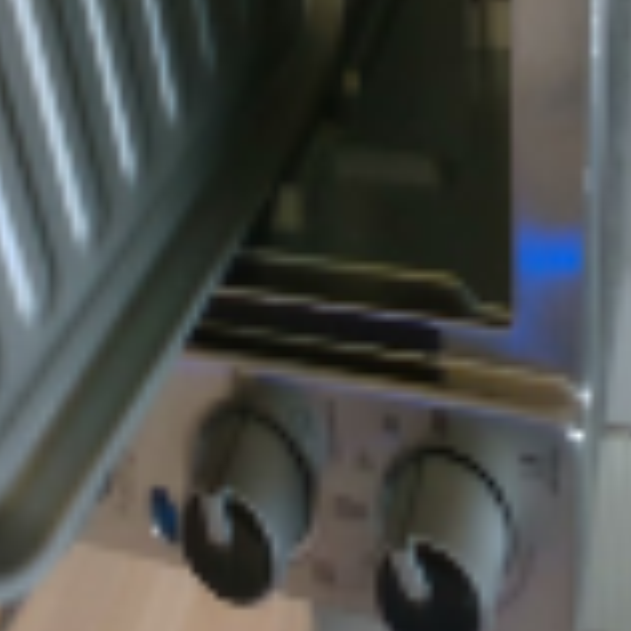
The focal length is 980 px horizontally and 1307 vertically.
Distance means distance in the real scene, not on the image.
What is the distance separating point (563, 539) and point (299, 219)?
101 mm

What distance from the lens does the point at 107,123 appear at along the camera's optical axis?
241 mm

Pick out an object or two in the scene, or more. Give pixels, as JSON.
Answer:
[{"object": "oven", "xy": [411, 179]}]

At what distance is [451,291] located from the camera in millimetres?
263

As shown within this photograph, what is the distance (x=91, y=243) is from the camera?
239mm

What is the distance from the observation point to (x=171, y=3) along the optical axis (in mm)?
263

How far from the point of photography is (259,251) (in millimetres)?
286

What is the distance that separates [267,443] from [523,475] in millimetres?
72

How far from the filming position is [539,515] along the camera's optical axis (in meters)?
0.267

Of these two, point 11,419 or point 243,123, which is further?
point 243,123

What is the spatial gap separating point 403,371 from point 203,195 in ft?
0.223

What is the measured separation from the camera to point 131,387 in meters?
0.238

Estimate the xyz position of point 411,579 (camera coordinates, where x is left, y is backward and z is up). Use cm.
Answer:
(-2.6, -26.3, -5.3)

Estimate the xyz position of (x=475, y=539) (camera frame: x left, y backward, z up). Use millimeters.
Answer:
(-42, -258, -44)

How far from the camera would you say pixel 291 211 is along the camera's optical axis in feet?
0.967

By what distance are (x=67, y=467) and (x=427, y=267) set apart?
4.11 inches

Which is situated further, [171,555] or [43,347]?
[171,555]
